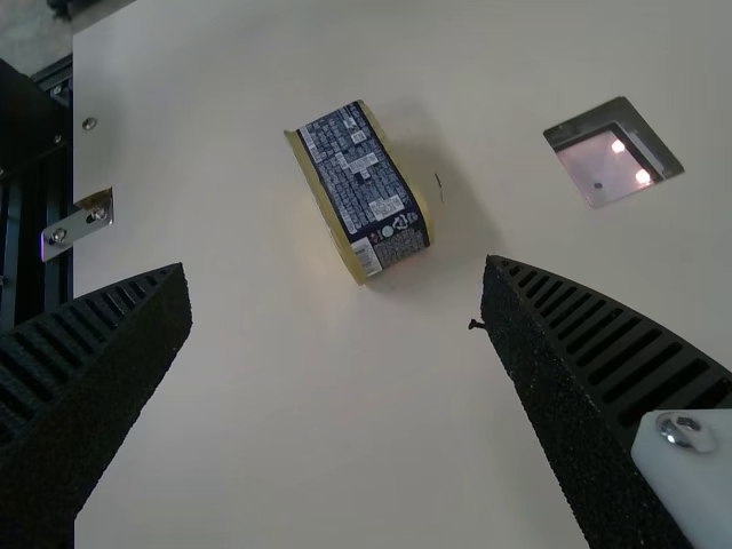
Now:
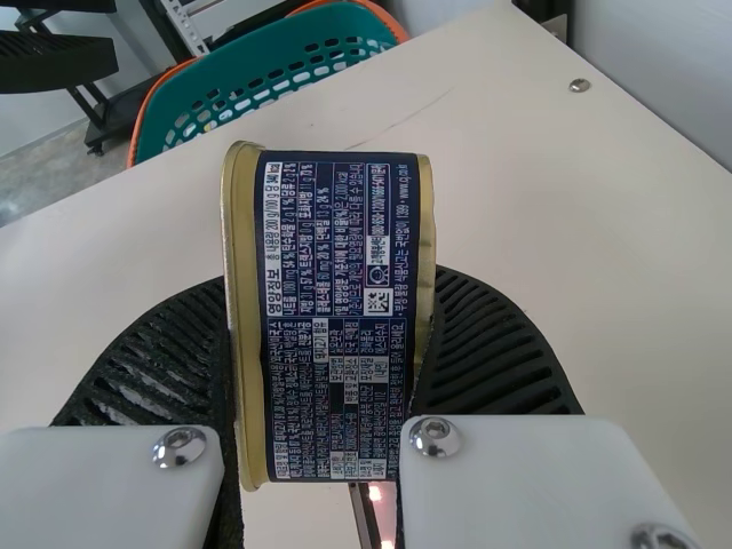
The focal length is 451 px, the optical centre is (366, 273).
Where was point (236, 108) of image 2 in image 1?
out of view
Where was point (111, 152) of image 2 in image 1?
[80, 16]
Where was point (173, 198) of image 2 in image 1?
out of view
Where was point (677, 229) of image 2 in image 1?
out of view
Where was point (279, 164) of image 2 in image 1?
moved
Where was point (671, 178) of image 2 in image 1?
out of view
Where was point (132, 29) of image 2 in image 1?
out of view
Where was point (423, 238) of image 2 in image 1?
moved
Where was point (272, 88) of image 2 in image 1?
out of view
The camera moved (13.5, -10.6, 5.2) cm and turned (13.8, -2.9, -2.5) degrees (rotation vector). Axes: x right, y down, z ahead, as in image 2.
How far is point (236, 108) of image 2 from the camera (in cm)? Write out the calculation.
In image 1: out of view, so can't triangulate
Depth ≈ 73.0 cm
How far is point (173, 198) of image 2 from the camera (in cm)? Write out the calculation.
In image 1: out of view, so can't triangulate
Depth ≈ 44.1 cm
